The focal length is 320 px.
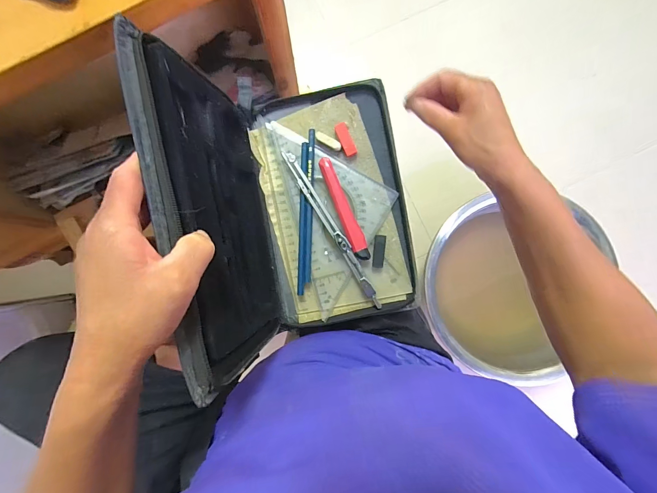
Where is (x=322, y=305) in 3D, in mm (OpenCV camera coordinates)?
(-8, 70, 372)

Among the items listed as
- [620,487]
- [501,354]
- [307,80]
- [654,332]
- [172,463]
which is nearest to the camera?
[620,487]

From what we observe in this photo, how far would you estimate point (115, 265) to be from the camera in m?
0.173

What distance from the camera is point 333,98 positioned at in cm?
36.6

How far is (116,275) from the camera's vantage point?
0.565 ft

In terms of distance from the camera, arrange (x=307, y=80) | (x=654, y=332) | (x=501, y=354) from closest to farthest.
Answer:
(x=654, y=332) → (x=501, y=354) → (x=307, y=80)

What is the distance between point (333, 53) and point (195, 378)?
4.208ft

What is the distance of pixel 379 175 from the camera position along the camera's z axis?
0.367m

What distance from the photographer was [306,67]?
1.213 metres

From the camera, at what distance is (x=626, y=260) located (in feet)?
6.330

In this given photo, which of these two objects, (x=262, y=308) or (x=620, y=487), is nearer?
(x=620, y=487)

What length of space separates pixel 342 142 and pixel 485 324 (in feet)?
1.968

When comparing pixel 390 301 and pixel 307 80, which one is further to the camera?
pixel 307 80

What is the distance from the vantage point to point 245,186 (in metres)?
0.334

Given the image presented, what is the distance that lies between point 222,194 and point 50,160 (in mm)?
476

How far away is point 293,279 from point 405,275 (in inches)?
5.18

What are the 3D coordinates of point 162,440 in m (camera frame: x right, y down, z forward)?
(-0.185, 0.217, 0.354)

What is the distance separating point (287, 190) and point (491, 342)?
0.631 m

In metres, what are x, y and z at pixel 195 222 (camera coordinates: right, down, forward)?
(-0.095, -0.017, 0.227)

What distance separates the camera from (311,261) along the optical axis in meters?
0.375

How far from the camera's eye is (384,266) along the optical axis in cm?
37.4

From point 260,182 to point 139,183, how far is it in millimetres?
179

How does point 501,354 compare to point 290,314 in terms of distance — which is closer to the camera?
point 290,314
